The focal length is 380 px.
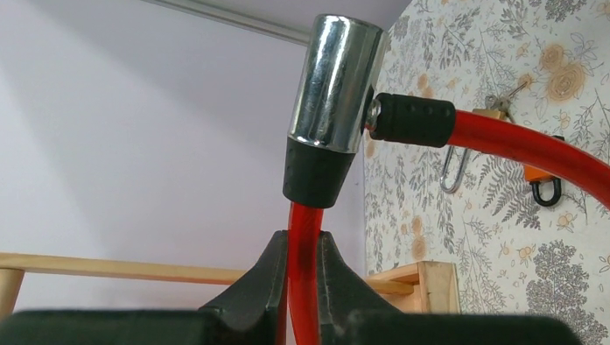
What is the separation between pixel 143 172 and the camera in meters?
0.719

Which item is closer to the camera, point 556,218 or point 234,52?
point 556,218

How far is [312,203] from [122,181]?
666 millimetres

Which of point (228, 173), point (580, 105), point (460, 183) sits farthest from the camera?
point (228, 173)

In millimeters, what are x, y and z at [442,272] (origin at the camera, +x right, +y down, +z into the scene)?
(190, 139, 510)

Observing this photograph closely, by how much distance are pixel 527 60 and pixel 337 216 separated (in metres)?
0.467

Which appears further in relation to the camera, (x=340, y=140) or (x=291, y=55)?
(x=291, y=55)

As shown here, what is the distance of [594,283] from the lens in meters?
0.344

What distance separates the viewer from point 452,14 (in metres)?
0.635

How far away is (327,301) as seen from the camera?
79mm

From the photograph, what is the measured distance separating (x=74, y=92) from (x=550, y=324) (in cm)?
85.9

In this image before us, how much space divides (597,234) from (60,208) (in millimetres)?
765

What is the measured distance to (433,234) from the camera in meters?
0.581

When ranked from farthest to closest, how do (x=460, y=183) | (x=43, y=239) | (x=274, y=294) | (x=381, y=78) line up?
(x=381, y=78) → (x=43, y=239) → (x=460, y=183) → (x=274, y=294)

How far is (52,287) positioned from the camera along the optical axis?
0.598 metres

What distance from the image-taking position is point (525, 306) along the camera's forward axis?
16.04 inches

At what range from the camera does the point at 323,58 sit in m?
0.115

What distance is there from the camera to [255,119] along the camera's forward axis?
0.841 meters

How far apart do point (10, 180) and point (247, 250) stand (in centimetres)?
42.4

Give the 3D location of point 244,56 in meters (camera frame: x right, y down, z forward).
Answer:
(-0.141, -0.271, 0.896)

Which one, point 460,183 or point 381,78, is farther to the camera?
point 381,78

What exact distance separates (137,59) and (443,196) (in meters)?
0.669

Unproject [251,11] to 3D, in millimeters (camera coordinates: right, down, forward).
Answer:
(-126, -379, 907)
